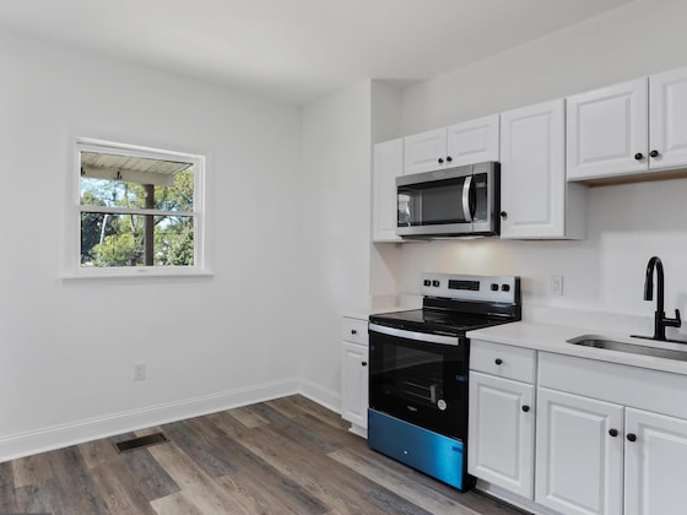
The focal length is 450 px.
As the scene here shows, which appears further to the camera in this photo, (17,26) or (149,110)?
(149,110)

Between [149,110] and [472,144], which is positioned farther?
[149,110]

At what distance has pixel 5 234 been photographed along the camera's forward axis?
9.04 ft

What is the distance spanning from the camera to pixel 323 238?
388cm

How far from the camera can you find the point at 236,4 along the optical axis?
2402mm

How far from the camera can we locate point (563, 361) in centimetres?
202

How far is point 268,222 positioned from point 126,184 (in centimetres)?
115

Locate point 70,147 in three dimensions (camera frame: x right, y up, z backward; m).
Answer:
(-1.79, 0.72, -2.97)

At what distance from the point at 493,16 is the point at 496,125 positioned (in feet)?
1.93

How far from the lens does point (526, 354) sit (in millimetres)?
2157

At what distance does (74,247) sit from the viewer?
3013 millimetres

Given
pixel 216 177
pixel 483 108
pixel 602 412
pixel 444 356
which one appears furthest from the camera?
pixel 216 177

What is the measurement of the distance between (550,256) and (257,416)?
2409 mm

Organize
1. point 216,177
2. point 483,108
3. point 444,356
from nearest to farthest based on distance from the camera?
point 444,356
point 483,108
point 216,177

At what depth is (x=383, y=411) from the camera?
284cm

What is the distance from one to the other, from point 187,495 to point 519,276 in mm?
2251

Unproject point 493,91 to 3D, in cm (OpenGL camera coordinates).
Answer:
(100, 110, -298)

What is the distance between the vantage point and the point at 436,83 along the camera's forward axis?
3348 millimetres

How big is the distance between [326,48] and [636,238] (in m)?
2.14

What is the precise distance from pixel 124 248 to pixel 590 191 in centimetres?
307

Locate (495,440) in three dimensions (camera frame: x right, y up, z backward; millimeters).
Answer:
(759, -917, -2275)

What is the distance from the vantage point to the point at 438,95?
3.32 m

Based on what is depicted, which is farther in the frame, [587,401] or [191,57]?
[191,57]
